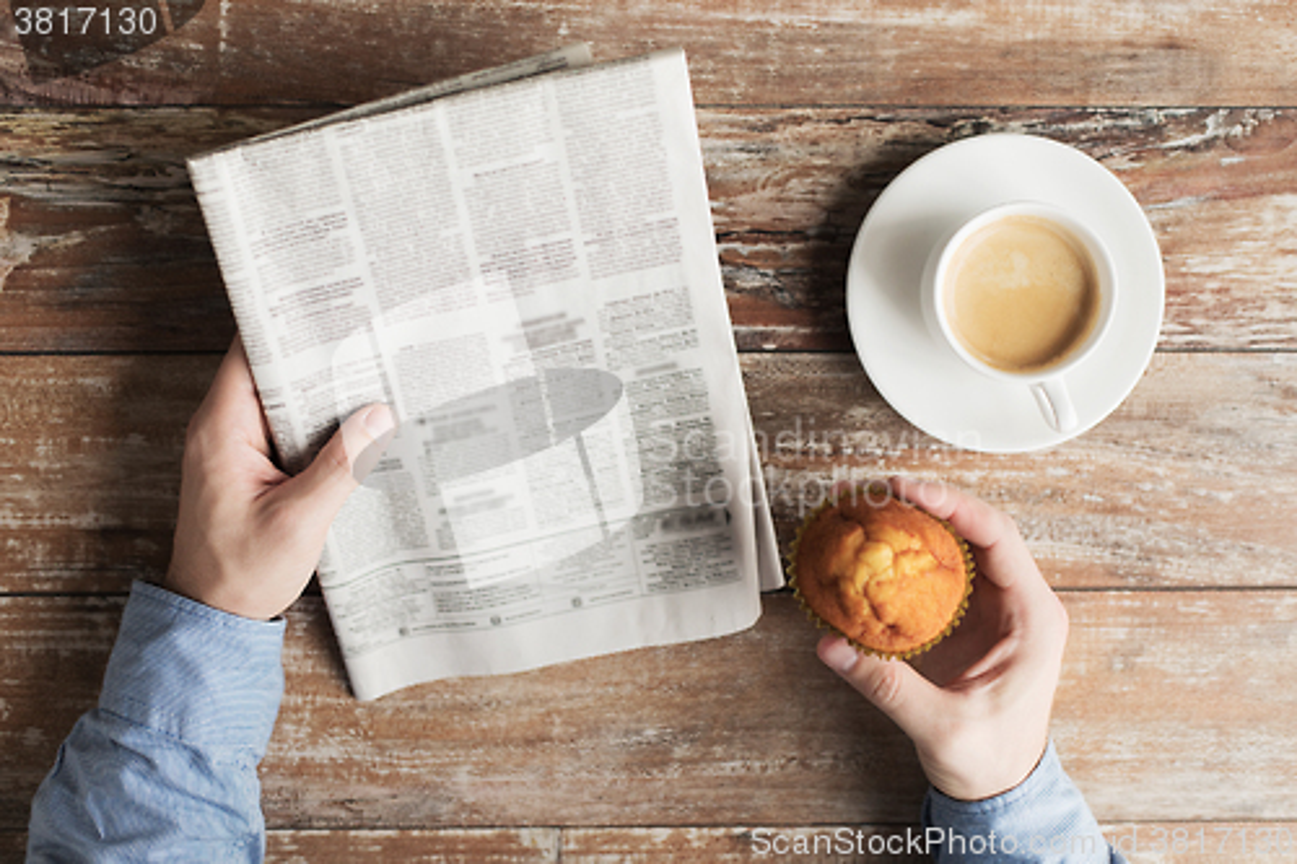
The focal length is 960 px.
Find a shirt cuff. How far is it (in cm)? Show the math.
Location: (1020, 821)
Edges: (924, 823), (1093, 818)
Apparent size = sqrt((1093 - 924)**2 + (823 - 818)**2) = 169 px
Actual size ~ 8.0 cm
Distance from the camera = focal length * actual size / apparent size = 960 * 8.0 / 169 = 45.4 cm
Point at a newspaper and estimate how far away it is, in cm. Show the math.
Location: (507, 364)
Edges: (413, 94), (600, 649)
Apparent size = sqrt((600 - 413)**2 + (649 - 94)**2) = 586 px
Actual size ~ 27.8 cm
Distance from the camera = focal length * actual size / apparent size = 960 * 27.8 / 586 = 45.5 cm
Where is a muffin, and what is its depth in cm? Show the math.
Location: (880, 572)
Edges: (800, 533), (963, 611)
Apparent size = sqrt((963 - 800)**2 + (611 - 533)**2) = 181 px
Actual size ~ 7.5 cm
Distance from the camera = focal length * actual size / apparent size = 960 * 7.5 / 181 = 39.8 cm
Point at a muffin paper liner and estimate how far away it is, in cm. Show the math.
Location: (854, 642)
Edges: (789, 569), (966, 605)
Apparent size = sqrt((966 - 789)**2 + (605 - 569)**2) = 181 px
Actual size ~ 8.3 cm
Distance from the camera = focal length * actual size / apparent size = 960 * 8.3 / 181 = 44.0 cm
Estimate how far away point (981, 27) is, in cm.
46.5
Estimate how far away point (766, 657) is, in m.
0.497
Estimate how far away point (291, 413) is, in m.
0.448
